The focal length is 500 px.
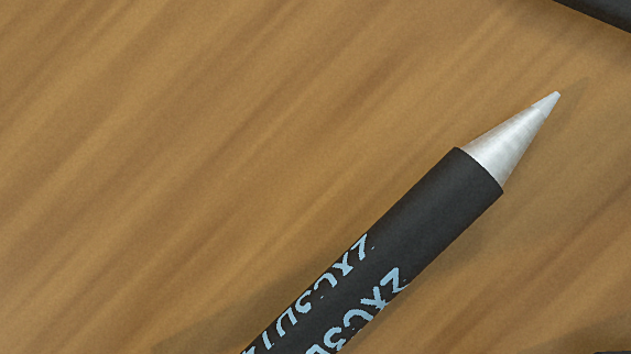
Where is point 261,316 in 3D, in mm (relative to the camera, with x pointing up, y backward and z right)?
(-30, -108, -12)

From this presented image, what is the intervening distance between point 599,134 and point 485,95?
25mm

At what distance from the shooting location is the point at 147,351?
0.109 metres

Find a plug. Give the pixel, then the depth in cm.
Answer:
[616,1], 9.5 cm

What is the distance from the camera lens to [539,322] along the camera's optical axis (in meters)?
0.105

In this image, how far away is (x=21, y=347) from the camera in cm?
11.0

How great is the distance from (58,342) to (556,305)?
0.108m

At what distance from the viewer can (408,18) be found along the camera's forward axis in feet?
0.338

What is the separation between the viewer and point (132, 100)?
0.349 feet

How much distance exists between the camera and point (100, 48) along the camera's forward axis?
10.6cm

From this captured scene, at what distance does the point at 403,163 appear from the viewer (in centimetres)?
10.5

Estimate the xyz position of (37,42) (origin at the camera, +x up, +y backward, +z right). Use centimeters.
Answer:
(2.9, -10.6, -5.9)

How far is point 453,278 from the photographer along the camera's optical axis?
0.106 meters

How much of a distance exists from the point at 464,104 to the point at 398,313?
0.047 meters

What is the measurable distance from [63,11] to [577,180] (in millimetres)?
115

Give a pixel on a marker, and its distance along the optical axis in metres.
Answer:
[393, 250], 0.093 metres
